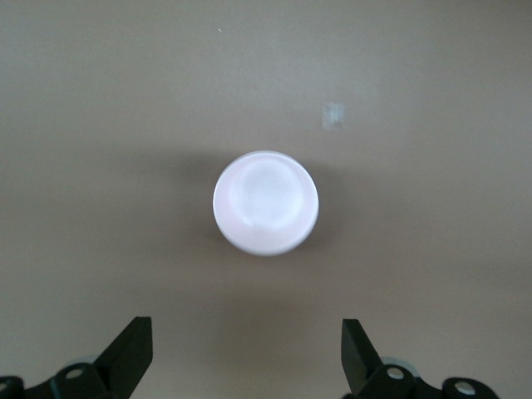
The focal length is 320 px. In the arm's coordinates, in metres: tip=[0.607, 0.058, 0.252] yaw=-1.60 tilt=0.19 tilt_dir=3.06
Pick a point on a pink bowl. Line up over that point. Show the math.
Pink bowl: at (266, 202)
Going straight down, the gripper lands at: (261, 198)
Offset right in the image ≈ 0.006 m
Offset up in the image ≈ -0.006 m
Image right, in the arm's axes = (cos(yaw), sin(yaw)) = (cos(-1.60), sin(-1.60)) = (-0.029, -1.000)
Image up, in the arm's axes = (-sin(yaw), cos(yaw)) = (1.000, -0.029)
Move = offset right × image right + offset up × image up = 0.006 × (-0.029, -1.000) + (-0.006) × (1.000, -0.029) = (-0.006, -0.006) m
Goal = tip + move = (0.607, 0.058) + (-0.006, -0.006) = (0.601, 0.052) m
Length of the move = √((-0.006)² + (-0.006)²) = 0.008 m
Lined up before the move (within 0.02 m)? 0.008 < 0.02, so yes
